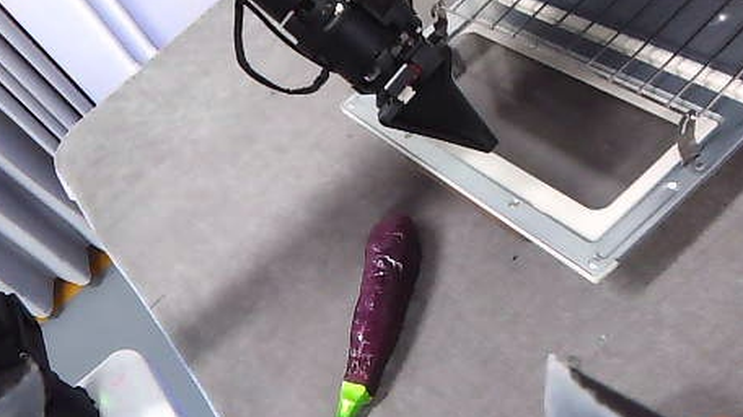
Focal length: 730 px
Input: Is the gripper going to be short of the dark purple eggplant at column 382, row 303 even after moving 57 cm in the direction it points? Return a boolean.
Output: false
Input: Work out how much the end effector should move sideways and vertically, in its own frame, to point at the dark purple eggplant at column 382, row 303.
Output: 59 mm right / 171 mm down
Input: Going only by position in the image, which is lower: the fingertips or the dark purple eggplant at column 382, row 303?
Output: the fingertips
